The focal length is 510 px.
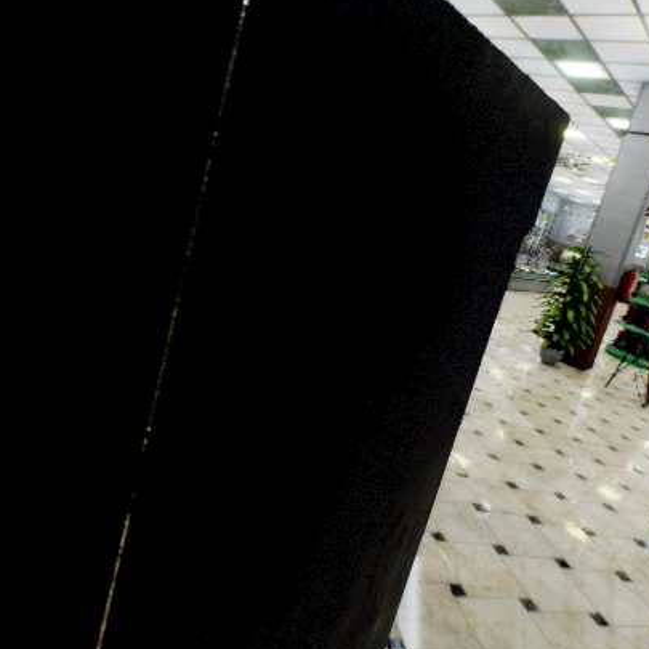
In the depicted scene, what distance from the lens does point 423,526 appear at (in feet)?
4.51

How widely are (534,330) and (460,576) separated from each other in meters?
6.44

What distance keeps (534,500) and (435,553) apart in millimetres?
1394

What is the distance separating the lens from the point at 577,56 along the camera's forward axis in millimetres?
7826

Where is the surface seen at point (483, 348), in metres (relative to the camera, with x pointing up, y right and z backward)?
(-0.05, 0.38, -1.24)

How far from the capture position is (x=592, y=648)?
9.61 feet

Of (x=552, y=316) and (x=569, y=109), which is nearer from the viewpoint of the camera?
(x=552, y=316)

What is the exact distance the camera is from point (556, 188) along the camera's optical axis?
27.7 metres

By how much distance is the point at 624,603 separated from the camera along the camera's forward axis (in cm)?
336

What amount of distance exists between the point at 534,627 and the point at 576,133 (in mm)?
13593

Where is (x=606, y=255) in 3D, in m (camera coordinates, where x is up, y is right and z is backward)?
(1.18, 4.67, -8.31)

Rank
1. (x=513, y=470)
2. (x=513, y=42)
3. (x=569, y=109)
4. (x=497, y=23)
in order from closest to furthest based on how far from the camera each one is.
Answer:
(x=513, y=470) → (x=497, y=23) → (x=513, y=42) → (x=569, y=109)

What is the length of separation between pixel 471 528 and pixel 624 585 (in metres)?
1.02

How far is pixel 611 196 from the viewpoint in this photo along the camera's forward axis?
8.61 m

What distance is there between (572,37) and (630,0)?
5.08 feet

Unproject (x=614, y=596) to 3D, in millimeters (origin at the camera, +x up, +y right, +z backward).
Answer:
(-1690, 1831, -3393)

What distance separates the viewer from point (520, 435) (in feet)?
18.1

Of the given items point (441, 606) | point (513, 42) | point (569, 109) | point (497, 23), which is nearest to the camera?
point (441, 606)

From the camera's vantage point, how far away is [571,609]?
317 cm

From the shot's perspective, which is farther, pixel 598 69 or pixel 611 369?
pixel 611 369

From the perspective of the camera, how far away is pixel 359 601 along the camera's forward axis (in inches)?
49.0

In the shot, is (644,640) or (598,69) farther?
(598,69)

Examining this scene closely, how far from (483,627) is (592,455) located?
332 centimetres
